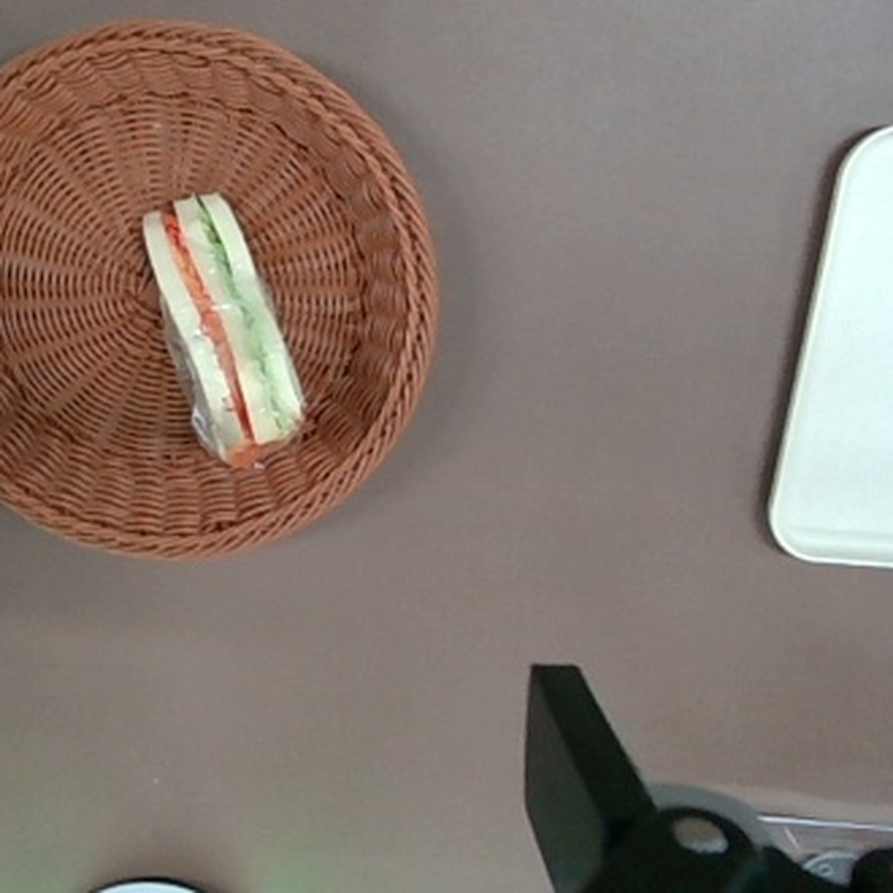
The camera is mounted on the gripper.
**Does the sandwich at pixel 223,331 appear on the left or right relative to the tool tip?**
From what I can see, left.

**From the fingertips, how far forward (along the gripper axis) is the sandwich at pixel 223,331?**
Still 38 centimetres.

